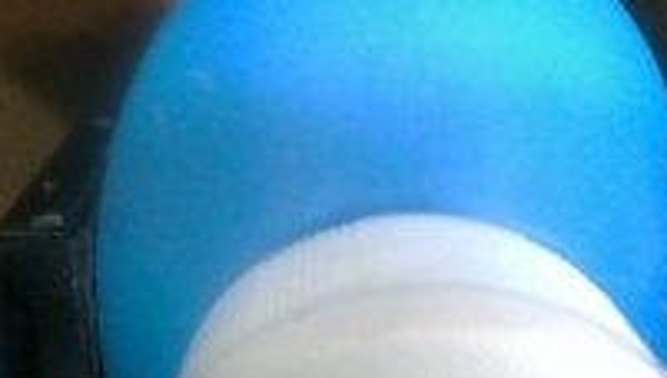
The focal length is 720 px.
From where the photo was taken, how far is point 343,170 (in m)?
0.068

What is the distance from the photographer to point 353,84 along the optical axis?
0.219ft

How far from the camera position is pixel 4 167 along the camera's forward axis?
99 mm

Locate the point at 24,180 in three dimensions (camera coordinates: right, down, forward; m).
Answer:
(-0.044, -0.001, 0.100)

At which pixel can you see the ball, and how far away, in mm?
(406, 144), 68 mm

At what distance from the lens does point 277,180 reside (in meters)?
0.069

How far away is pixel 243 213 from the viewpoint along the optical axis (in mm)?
70

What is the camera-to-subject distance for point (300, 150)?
0.223 feet

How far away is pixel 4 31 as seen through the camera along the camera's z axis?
11.1 centimetres

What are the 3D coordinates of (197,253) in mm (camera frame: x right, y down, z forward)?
(-14, 6, 71)

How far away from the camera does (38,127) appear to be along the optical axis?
0.391ft
